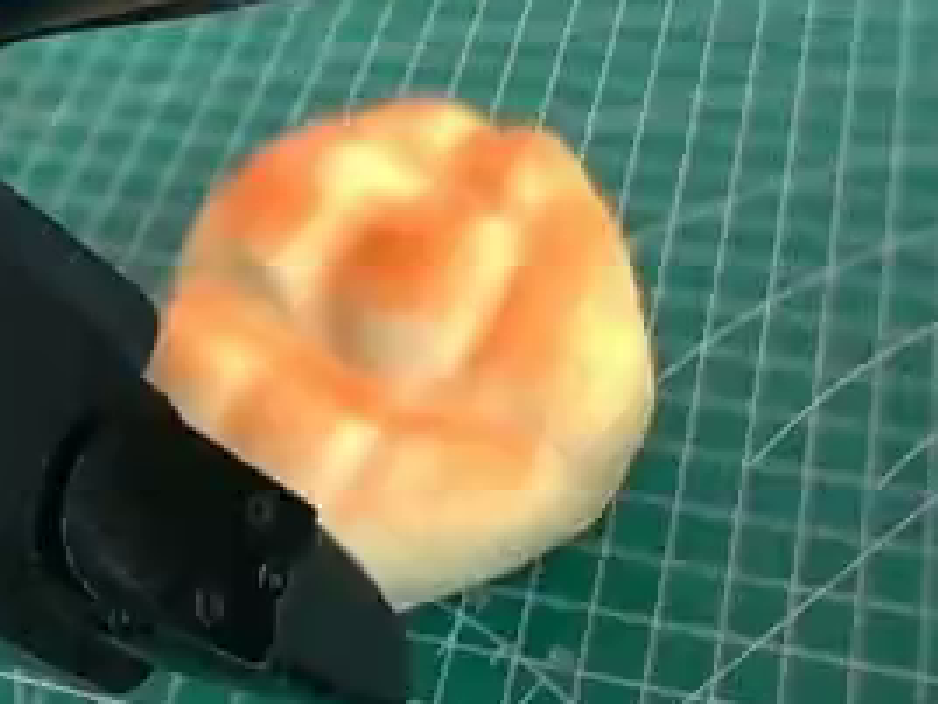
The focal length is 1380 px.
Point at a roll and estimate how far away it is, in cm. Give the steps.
Location: (411, 341)
Edges: (244, 162), (613, 495)
Size in the image = √((613 − 244)² + (495 − 162)²) = 497 px
True size ≈ 7.3 cm
Depth = focal length × true size / size in the image = 1380 × 7.3 / 497 = 20.3 cm
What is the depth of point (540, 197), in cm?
20.1
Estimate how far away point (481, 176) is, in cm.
20.2
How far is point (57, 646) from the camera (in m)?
0.09
